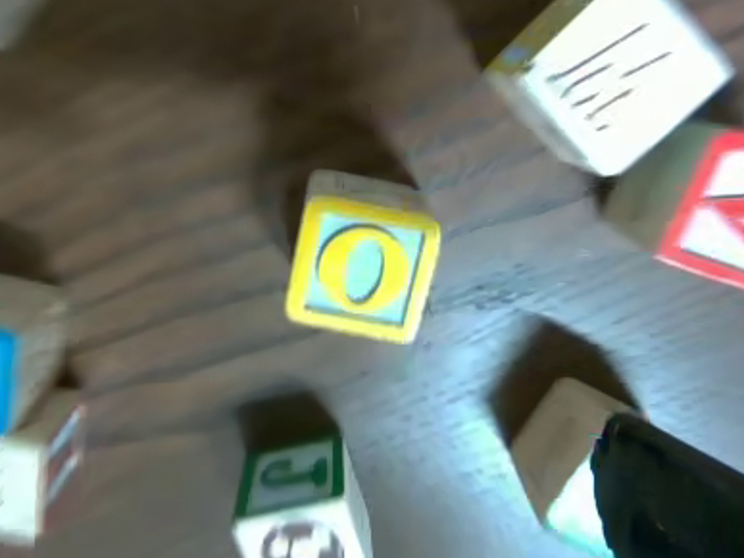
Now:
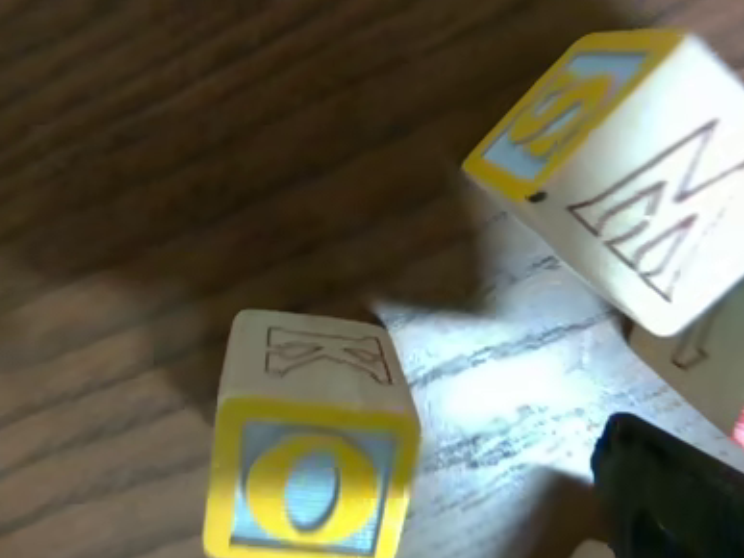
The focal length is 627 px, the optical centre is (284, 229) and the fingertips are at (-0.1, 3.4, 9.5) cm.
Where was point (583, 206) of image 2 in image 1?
[557, 77]
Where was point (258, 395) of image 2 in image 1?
[332, 197]
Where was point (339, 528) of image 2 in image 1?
[380, 301]
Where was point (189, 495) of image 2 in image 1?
[263, 312]
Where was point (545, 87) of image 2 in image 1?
[541, 16]
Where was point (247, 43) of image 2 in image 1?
out of view
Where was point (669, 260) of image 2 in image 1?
[613, 120]
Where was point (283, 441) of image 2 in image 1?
[347, 231]
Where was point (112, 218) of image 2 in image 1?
[231, 94]
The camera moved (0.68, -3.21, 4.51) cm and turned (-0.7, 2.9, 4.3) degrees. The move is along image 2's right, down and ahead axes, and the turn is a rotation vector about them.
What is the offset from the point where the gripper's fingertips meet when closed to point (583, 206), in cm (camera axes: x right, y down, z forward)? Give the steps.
Same point in image 1: (557, 77)
Lens distortion: small
With the camera's turn undone = (557, 77) rotated by (0.7, -2.9, -4.3) degrees = (509, 53)
Shift in y = 53 − 206 = -153 px
Pixels from centre = 53 − 229 = -176 px
Depth = (focal length × move down − pixels from centre × move ahead) / shift = (627 × (-3.21) − (-176) × 4.51) / (-153) = (-2012.67 − (-793.76)) / (-153) = -1218.91 / (-153) = 8.0 cm
Right of the camera = (x − centre x) × depth / focal length = (583 − 284) × 8.0 / 627 = 3.8 cm
Down from the camera = (y − centre y) × depth / focal length = (206 − 229) × 8.0 / 627 = -0.3 cm
From the fingertips = (right, down, depth) − fingertips = (3.8, -0.3, 8.0) − (-0.1, 3.4, 9.5) = (3.9, -3.7, -1.5) cm
If I closed now, would that point be between the fingertips? no
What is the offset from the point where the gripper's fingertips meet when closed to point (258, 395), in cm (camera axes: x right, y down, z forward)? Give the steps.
Same point in image 1: (332, 197)
Lens distortion: small
With the camera's turn undone = (332, 197) rotated by (0.7, -2.9, -4.3) degrees = (297, 187)
Shift in y = 187 − 395 = -208 px
Pixels from centre = 187 − 229 = -42 px
Depth = (focal length × move down − pixels from centre × move ahead) / shift = (627 × (-3.21) − (-42) × 4.51) / (-208) = (-2012.67 − (-189.42)) / (-208) = -1823.25 / (-208) = 8.8 cm
Right of the camera = (x − centre x) × depth / focal length = (258 − 284) × 8.8 / 627 = -0.4 cm
Down from the camera = (y − centre y) × depth / focal length = (395 − 229) × 8.8 / 627 = 2.3 cm
From the fingertips = (right, down, depth) − fingertips = (-0.4, 2.3, 8.8) − (-0.1, 3.4, 9.5) = (-0.3, -1.1, -0.7) cm
If I closed now, would that point be between the fingertips? maybe
